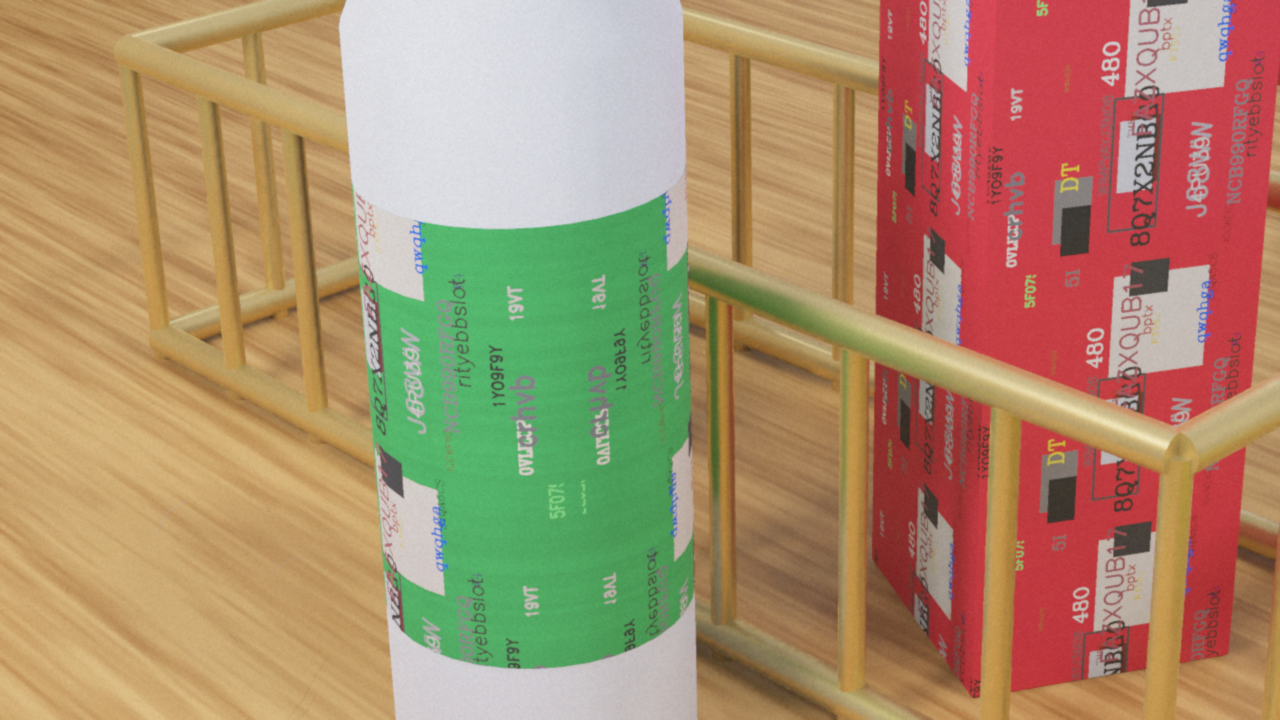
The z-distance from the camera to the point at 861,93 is 106.4 centimeters.
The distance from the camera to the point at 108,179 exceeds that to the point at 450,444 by 44.7 centimeters.
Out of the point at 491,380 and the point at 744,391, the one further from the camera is the point at 744,391.
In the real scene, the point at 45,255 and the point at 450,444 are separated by 41.9 centimeters, point to point.
